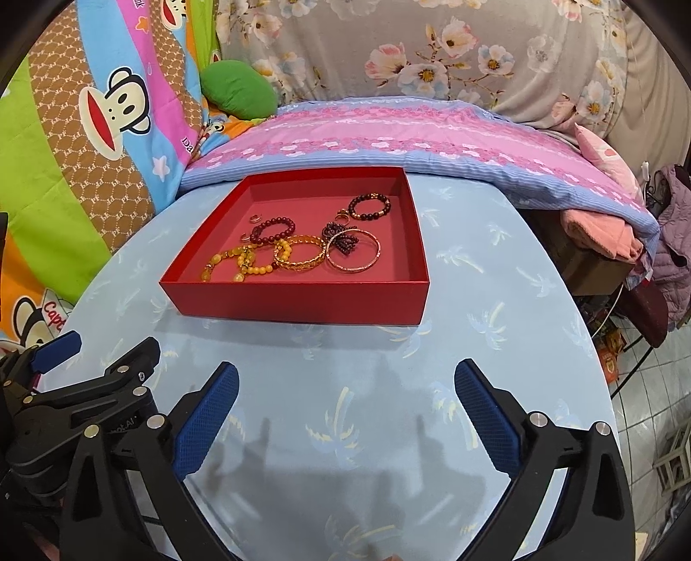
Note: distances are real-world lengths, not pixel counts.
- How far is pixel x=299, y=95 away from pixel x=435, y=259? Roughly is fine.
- The Euclidean distance from pixel x=299, y=95 to pixel x=435, y=259 measures 114 cm.
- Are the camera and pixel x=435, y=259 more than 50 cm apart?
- No
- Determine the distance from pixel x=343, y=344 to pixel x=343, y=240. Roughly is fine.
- Pixel x=343, y=344 and pixel x=343, y=240 are 13 cm apart.
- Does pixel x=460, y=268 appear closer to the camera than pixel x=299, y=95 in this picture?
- Yes
